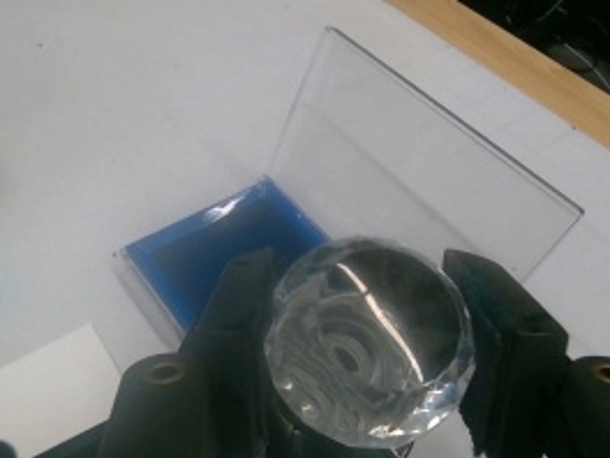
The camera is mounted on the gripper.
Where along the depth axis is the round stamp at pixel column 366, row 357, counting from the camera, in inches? 3.4
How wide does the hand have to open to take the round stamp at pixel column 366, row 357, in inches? 1.4
